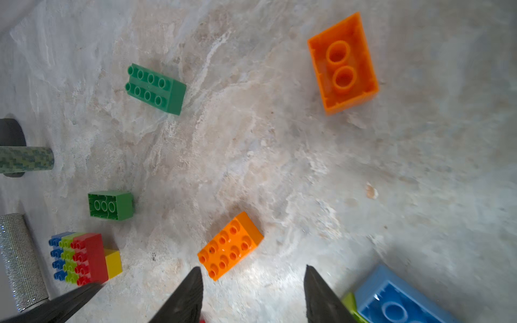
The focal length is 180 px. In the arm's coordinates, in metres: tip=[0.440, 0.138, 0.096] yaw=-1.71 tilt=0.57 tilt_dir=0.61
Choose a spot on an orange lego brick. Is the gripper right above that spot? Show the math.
Orange lego brick: at (340, 53)
Going straight down, the gripper lands at: (286, 224)
Gap right in the image ≈ 0.040 m
Gap up in the image ≈ 0.126 m
Image right, in the arm's axes = (cos(yaw), sin(yaw)) = (cos(-1.71), sin(-1.71)) = (-0.139, -0.990)
Image up, in the arm's axes = (-sin(yaw), cos(yaw)) = (0.990, -0.139)
Move = gap right · image right + gap up · image up = 0.040 · (-0.139, -0.990) + 0.126 · (0.990, -0.139) = (0.119, -0.057) m
New position = tip + move = (0.440, 0.138) + (0.119, -0.057) = (0.559, 0.081) m
Distance to move = √(0.119² + (-0.057)²) = 0.132 m
Lined up (within 0.02 m)? 0.132 ≥ 0.02, so no
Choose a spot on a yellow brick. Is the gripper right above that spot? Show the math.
Yellow brick: at (112, 255)
Going straight down, the gripper lands at: (286, 224)
Gap right in the image ≈ -0.262 m
Gap up in the image ≈ -0.080 m
Image right, in the arm's axes = (cos(yaw), sin(yaw)) = (cos(-1.71), sin(-1.71)) = (-0.139, -0.990)
Image up, in the arm's axes = (-sin(yaw), cos(yaw)) = (0.990, -0.139)
Move = gap right · image right + gap up · image up = -0.262 · (-0.139, -0.990) + (-0.080) · (0.990, -0.139) = (-0.043, 0.271) m
New position = tip + move = (0.440, 0.138) + (-0.043, 0.271) = (0.397, 0.409) m
Distance to move = √((-0.043)² + 0.271²) = 0.274 m
Lined up (within 0.02 m)? 0.274 ≥ 0.02, so no
